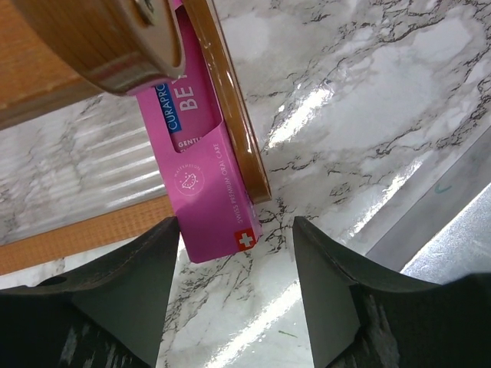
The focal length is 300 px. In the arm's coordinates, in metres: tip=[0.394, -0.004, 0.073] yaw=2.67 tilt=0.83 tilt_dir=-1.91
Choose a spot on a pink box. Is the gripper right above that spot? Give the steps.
Pink box: pixel (219, 224)
Where the gripper would land: (235, 225)
Error right in the image ~ -0.008 m
Error up in the image ~ 0.000 m
Image right, in the arm's axes = (cos(yaw), sin(yaw)) = (cos(2.67), sin(2.67)) = (-0.891, 0.454)
Image up, in the arm's axes = (-sin(yaw), cos(yaw)) = (-0.454, -0.891)
Move = error right * image right + error up * image up = -0.008 * (-0.891, 0.454) + 0.000 * (-0.454, -0.891) = (0.007, -0.004) m
Goal = tip + move = (0.394, -0.004) + (0.007, -0.004) = (0.401, -0.008) m
Distance to move = sqrt(0.007**2 + (-0.004)**2) = 0.008 m
Lined up (within 0.02 m)? 0.008 < 0.02, so yes
